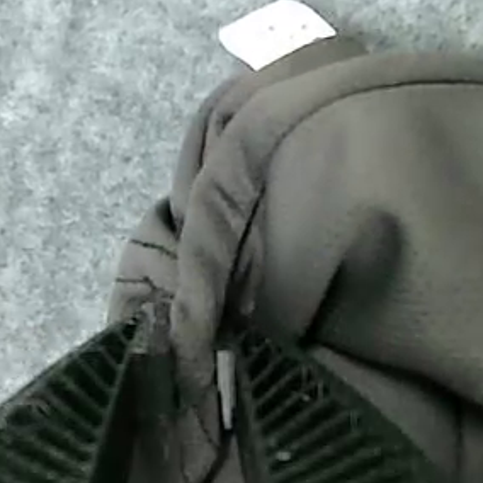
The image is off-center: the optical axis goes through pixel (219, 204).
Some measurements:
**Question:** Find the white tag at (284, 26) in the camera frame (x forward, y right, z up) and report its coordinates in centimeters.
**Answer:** [13.7, 1.2, 3.2]

